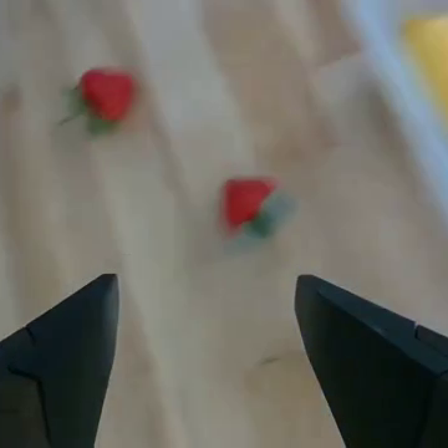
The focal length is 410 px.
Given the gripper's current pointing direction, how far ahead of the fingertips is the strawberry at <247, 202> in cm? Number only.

9.6

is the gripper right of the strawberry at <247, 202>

No

